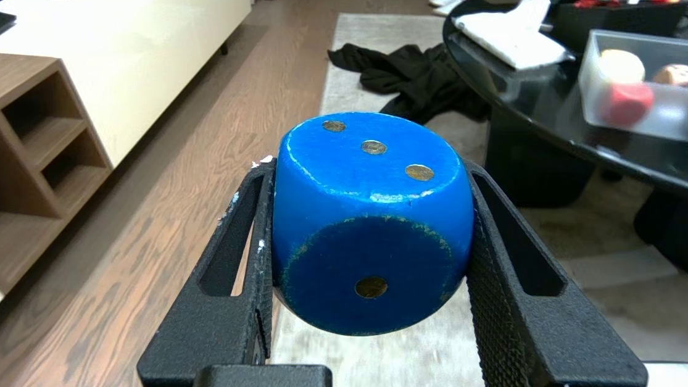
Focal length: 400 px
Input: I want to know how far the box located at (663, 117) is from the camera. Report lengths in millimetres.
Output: about 553 millimeters
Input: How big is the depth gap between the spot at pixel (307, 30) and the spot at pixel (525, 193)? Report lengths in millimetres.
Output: about 904 millimeters
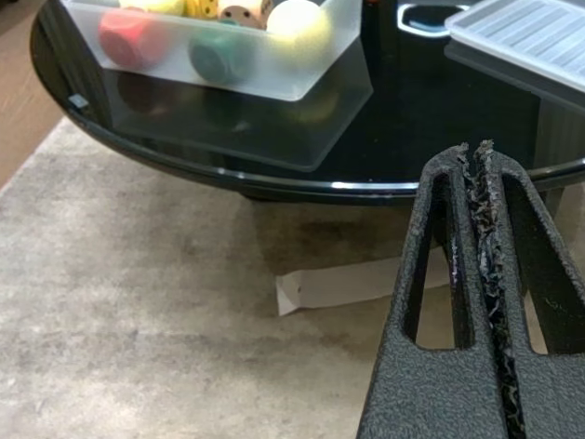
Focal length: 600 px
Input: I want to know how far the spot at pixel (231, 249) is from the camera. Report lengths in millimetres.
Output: about 1057 millimeters
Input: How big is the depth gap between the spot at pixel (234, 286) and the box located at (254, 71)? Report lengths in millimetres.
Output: about 417 millimeters
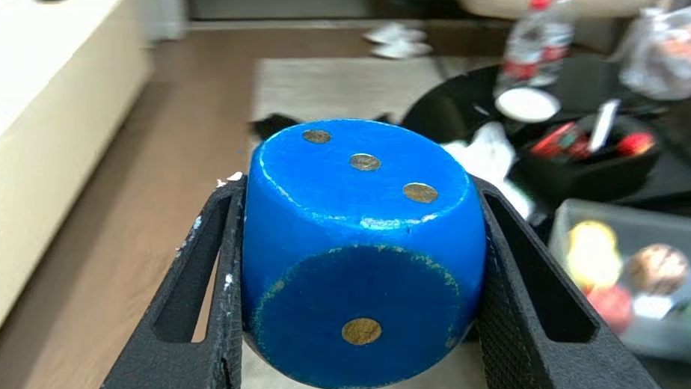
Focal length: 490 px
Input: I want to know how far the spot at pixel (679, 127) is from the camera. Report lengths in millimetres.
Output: about 1013 millimeters
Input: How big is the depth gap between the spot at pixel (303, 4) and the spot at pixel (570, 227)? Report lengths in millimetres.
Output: about 1744 millimeters
